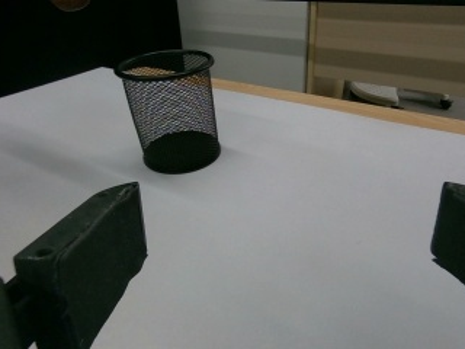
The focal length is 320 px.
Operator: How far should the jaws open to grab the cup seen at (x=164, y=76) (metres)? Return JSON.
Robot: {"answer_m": 0.075}
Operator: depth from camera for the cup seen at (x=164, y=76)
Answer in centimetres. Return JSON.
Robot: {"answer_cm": 25.8}
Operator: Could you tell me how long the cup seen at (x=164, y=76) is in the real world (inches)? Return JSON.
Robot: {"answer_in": 5.1}
